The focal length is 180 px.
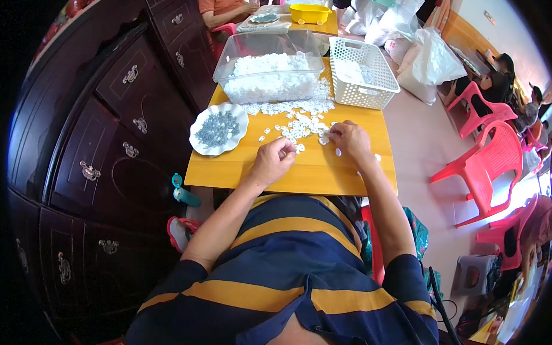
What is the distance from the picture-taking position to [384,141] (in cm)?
47.7

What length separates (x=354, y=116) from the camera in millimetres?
507

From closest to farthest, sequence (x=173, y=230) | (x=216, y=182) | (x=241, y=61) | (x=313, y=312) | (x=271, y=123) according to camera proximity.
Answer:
(x=313, y=312) < (x=216, y=182) < (x=271, y=123) < (x=241, y=61) < (x=173, y=230)

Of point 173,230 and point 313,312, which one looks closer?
point 313,312

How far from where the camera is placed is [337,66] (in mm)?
601

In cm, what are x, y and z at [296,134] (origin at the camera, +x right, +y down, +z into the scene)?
(5.5, -10.5, 49.6)

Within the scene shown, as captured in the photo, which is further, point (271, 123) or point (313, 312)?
point (271, 123)

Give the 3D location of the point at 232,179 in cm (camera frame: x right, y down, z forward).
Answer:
(-11.3, 1.8, 46.3)

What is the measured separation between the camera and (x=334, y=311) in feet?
0.547

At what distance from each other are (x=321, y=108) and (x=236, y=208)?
38.1cm

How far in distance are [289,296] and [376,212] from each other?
0.870 feet

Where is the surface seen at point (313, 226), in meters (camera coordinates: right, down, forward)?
(0.070, 0.101, 0.328)

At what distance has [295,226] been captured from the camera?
0.327 meters

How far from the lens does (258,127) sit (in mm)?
520

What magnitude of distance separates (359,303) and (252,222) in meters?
0.294

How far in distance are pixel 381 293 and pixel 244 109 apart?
57.0 centimetres

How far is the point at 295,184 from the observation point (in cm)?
45.3

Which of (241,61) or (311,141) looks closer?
(311,141)

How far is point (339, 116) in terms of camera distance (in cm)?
51.0

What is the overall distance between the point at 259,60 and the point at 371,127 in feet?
1.516

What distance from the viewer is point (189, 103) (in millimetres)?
849

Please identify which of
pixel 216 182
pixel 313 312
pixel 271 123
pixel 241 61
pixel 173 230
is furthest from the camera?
pixel 173 230

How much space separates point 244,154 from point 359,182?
12.29 inches
